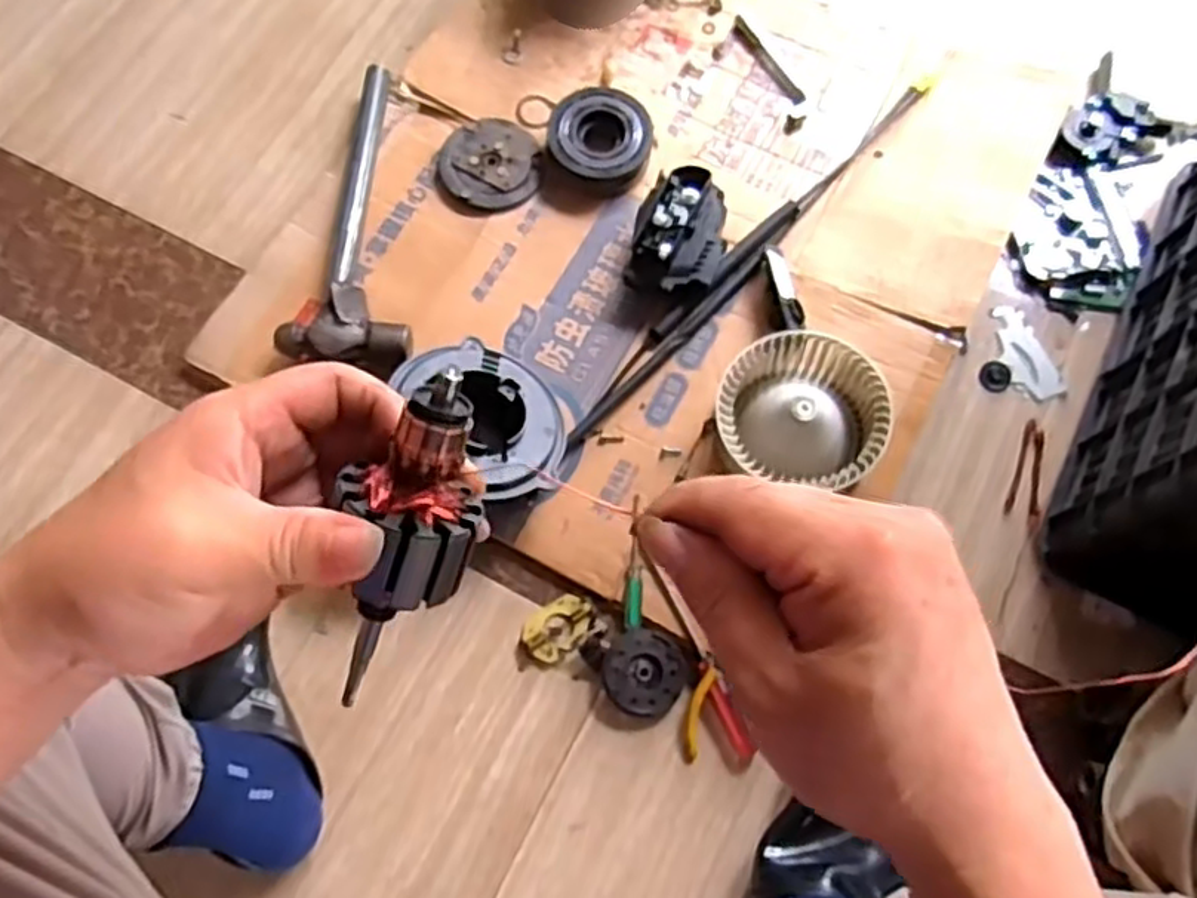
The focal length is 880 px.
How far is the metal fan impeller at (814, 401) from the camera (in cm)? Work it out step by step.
Endpoints: (713, 410), (892, 410)
Physical span ≈ 15.5 cm
Span in pixels = 892 - 713 = 179 px
Depth = focal length · physical span / span in pixels = 880 · 15.5 / 179 = 76.2 cm
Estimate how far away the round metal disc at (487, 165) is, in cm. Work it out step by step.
Endpoints: (435, 165), (539, 165)
Physical span ≈ 10.4 cm
Span in pixels = 539 - 435 = 104 px
Depth = focal length · physical span / span in pixels = 880 · 10.4 / 104 = 88.0 cm
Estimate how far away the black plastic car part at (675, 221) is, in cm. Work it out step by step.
Endpoints: (675, 168), (675, 292)
Physical span ≈ 11.8 cm
Span in pixels = 292 - 168 = 124 px
Depth = focal length · physical span / span in pixels = 880 · 11.8 / 124 = 83.7 cm
